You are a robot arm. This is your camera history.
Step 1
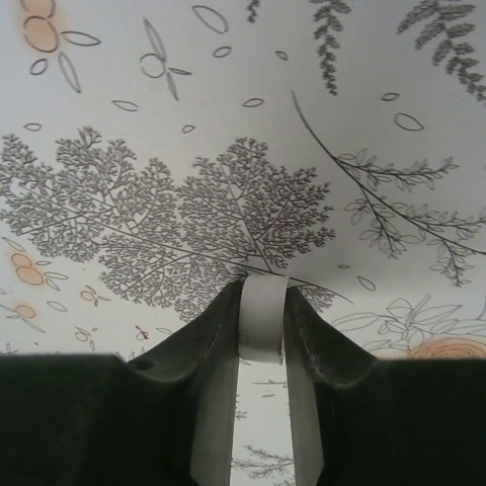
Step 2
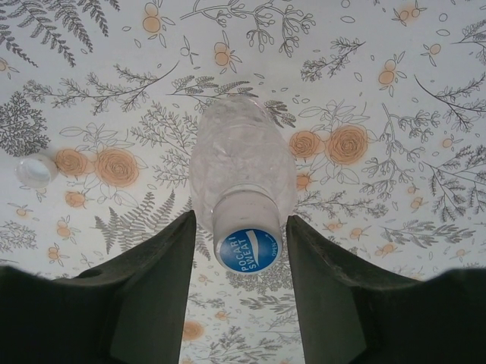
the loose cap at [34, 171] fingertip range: 218 millimeters
